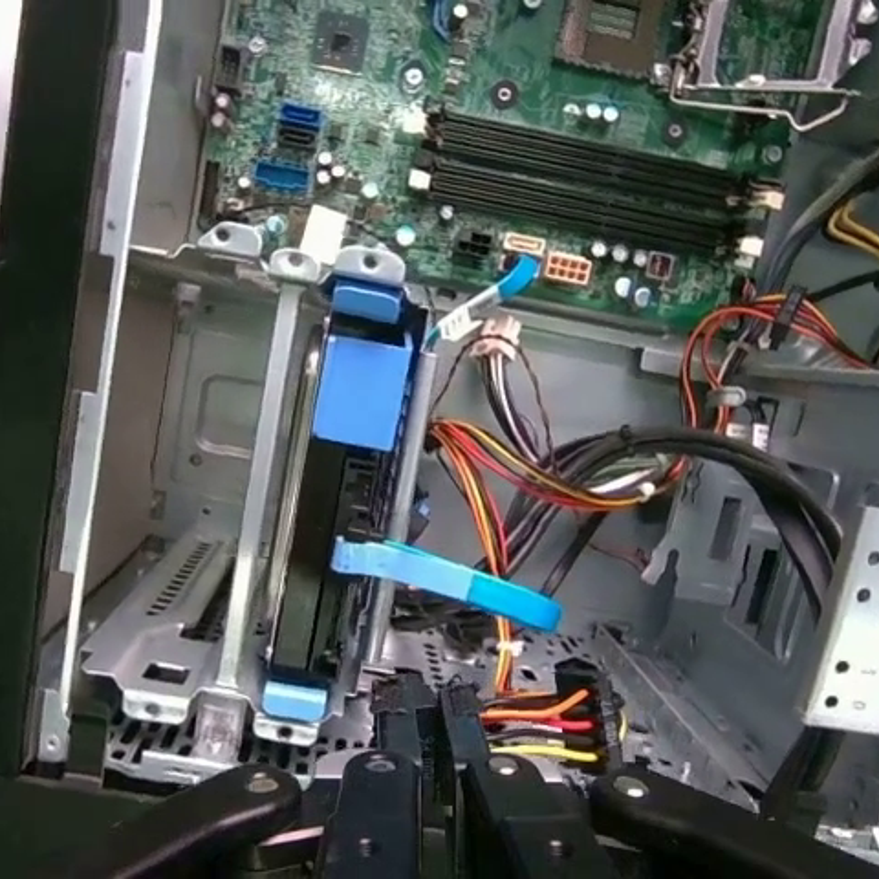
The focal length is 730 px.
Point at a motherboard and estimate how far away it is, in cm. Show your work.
Location: (475, 132)
Edge pixels: (208, 134), (780, 171)
Apparent size = √((780 - 208)² + (171 - 134)²) = 573 px
Physical size ≈ 24.7 cm
Distance = focal length × physical size / apparent size = 730 × 24.7 / 573 = 31.5 cm
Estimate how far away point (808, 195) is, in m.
0.32
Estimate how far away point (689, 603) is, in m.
0.33
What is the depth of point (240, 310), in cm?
33.1
